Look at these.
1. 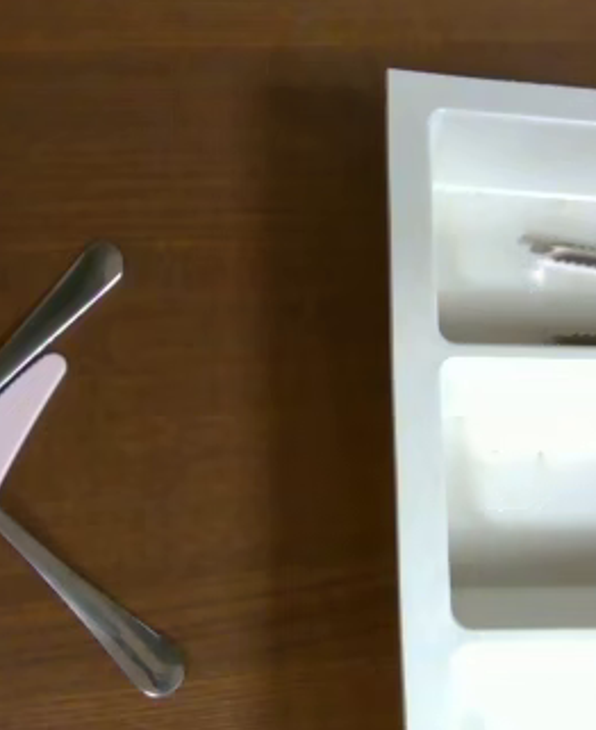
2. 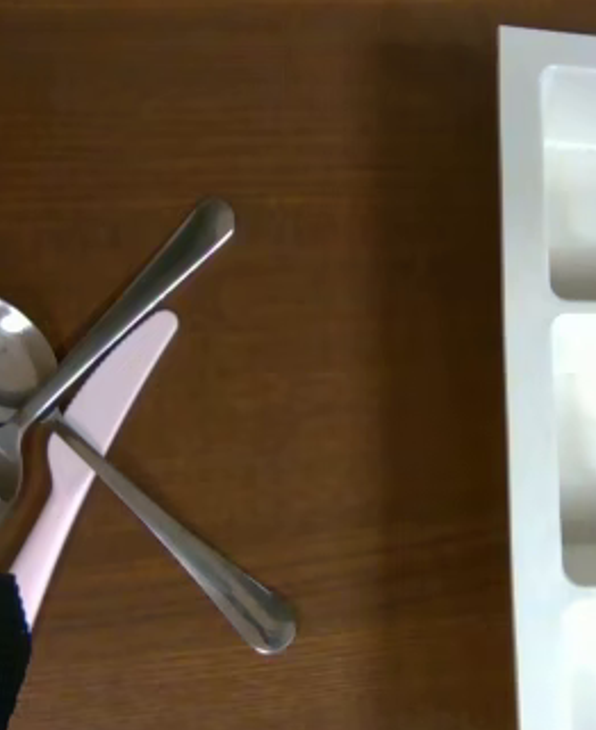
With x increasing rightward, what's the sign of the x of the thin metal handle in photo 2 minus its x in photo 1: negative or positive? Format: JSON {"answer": "positive"}
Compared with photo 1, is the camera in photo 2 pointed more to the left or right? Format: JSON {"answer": "left"}
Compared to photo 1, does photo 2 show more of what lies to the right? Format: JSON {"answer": "no"}
